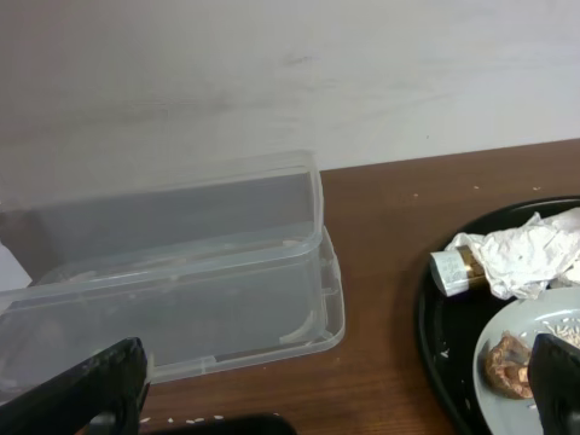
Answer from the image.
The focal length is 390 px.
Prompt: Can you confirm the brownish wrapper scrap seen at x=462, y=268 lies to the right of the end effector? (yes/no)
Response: Yes.

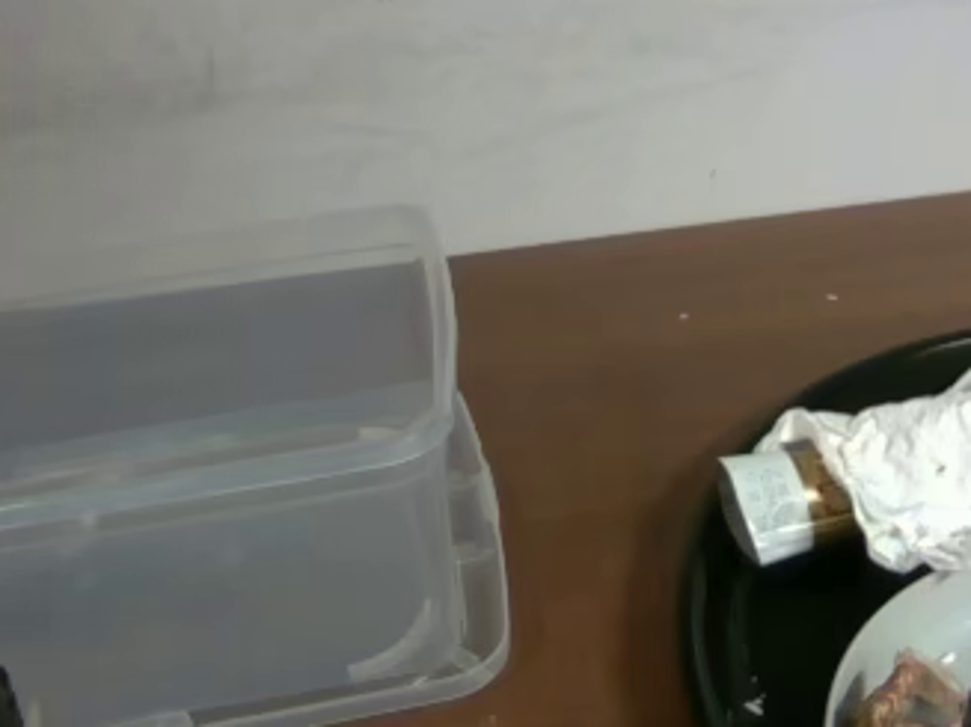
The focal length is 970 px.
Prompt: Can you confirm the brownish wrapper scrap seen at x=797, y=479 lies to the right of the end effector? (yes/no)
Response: Yes.

